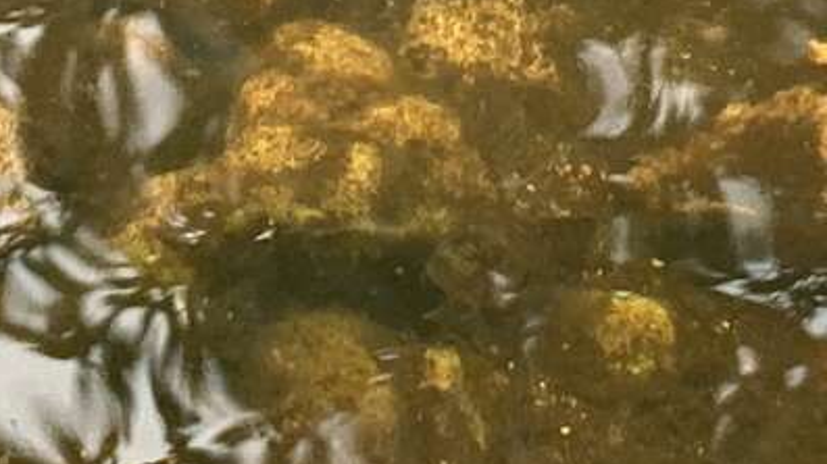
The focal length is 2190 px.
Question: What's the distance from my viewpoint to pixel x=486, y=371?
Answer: Roughly 6.3ft from the viewpoint.

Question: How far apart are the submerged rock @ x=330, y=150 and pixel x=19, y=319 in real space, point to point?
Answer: About 1.1ft apart.

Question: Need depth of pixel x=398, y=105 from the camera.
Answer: Depth: 6.7ft.

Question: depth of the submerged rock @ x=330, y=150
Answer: 6.7ft or so.

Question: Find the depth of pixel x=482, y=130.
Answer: Estimated at 6.7ft.

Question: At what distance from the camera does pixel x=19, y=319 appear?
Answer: It's roughly 6.3ft from the lens.

